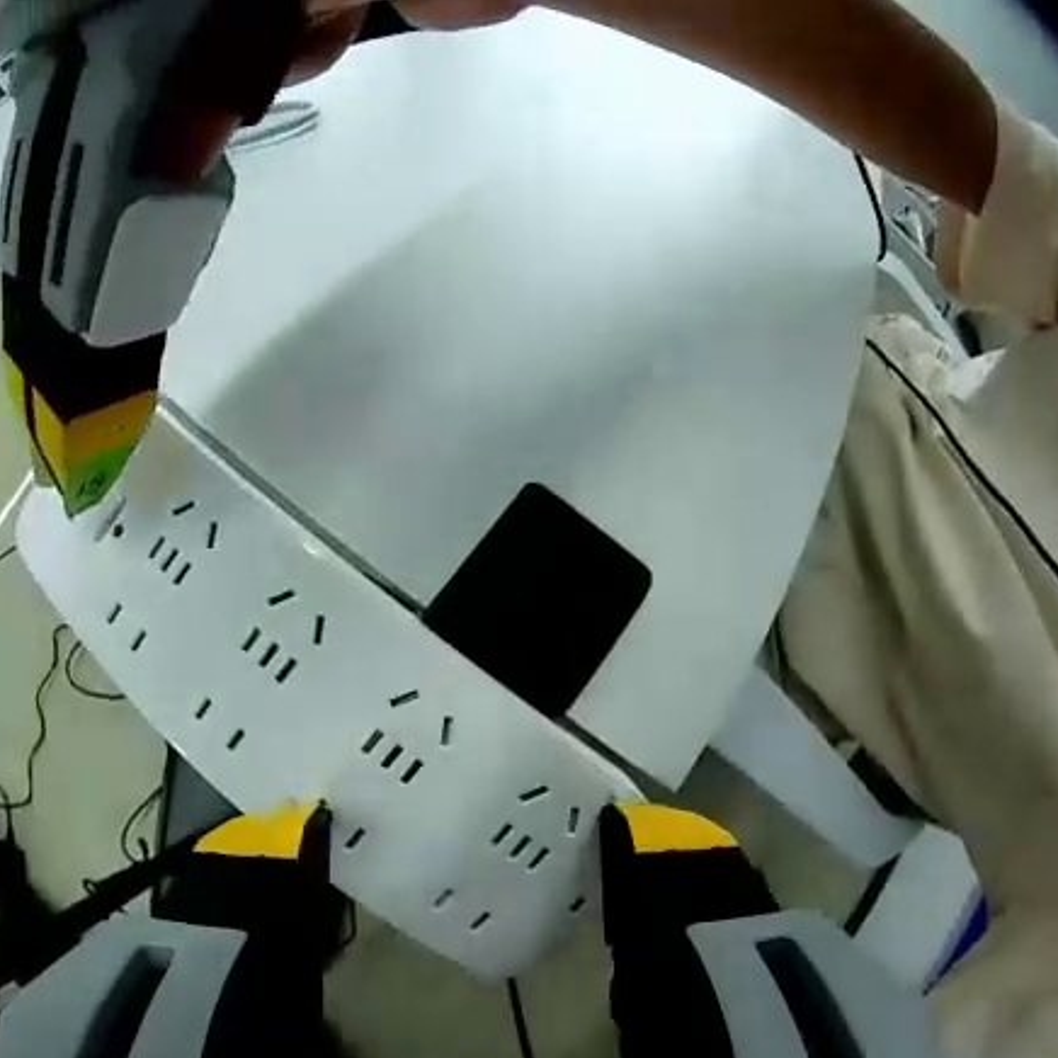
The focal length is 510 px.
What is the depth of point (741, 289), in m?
0.186
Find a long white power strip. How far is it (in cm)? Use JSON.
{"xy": [299, 658], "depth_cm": 12.8}
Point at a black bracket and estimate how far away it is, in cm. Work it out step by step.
Location: (535, 598)
Endpoints: (477, 549), (609, 652)
Size in the image = √((609 − 477)² + (652 − 549)²) = 167 px
Real size ≈ 5.0 cm
Depth = focal length × real size / size in the image = 510 × 5.0 / 167 = 15.3 cm
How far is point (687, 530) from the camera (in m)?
0.156
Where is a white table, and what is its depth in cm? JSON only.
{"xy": [590, 285], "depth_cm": 17.7}
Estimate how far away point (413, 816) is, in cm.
12.1
